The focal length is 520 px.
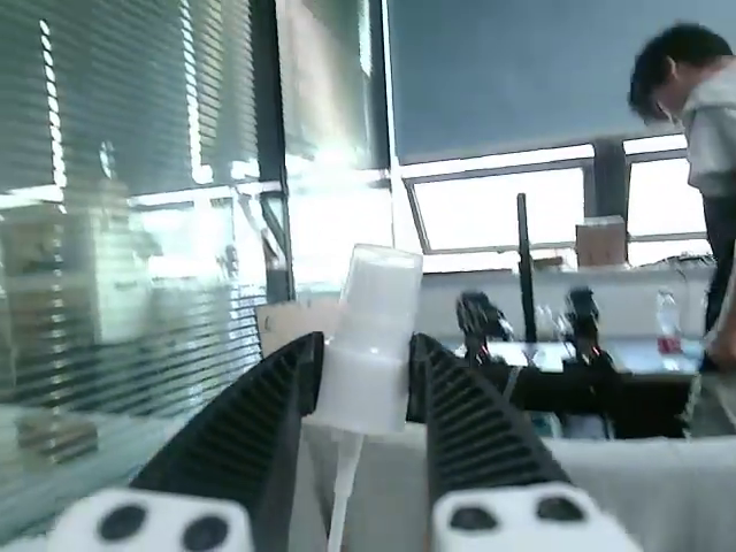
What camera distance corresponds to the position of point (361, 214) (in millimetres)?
2145

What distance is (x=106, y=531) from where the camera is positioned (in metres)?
0.070

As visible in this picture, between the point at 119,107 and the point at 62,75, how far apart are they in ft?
0.404

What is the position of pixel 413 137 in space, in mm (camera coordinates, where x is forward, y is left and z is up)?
(2632, -178, 704)

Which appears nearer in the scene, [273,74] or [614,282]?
[273,74]

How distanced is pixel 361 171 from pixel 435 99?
2.314ft

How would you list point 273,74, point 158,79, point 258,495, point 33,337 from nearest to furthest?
point 258,495 < point 33,337 < point 158,79 < point 273,74

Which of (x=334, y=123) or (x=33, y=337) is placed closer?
(x=33, y=337)

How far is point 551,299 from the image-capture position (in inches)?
97.09

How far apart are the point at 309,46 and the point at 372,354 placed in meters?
1.854

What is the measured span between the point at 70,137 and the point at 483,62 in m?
2.068

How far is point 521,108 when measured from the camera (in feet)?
8.125

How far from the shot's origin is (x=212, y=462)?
0.292ft

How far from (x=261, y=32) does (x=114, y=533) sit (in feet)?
5.402

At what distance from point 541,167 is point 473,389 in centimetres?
254.9

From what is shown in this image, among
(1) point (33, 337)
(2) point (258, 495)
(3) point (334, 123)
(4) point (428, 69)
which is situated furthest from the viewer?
(4) point (428, 69)

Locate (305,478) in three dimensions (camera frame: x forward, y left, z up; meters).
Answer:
(0.589, 0.083, -0.230)

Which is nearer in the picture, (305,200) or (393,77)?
(305,200)

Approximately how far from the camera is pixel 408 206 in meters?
2.672

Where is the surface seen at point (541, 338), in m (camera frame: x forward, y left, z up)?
(2.222, -0.697, -0.268)

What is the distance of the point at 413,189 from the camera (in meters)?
2.662

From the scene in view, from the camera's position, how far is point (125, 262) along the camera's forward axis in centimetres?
100.9

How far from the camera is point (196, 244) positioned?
1.199 m
